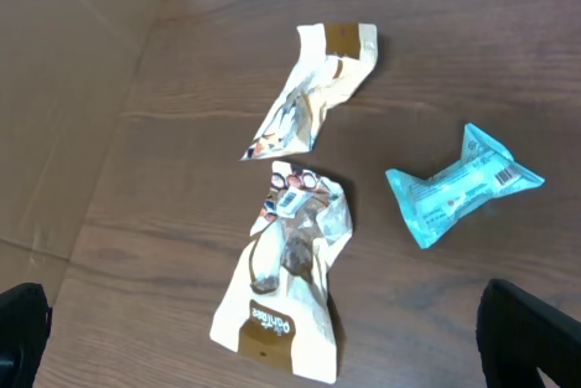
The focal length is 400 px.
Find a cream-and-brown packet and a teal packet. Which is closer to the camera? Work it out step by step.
Cream-and-brown packet: at (338, 55), depth ≈ 49.1 cm
Teal packet: at (484, 177), depth ≈ 37.7 cm
Compare the depths: 37.7 < 49.1
Closer to the camera: teal packet
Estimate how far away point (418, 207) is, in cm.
40.1
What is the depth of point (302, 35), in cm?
55.6
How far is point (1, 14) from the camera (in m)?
0.53
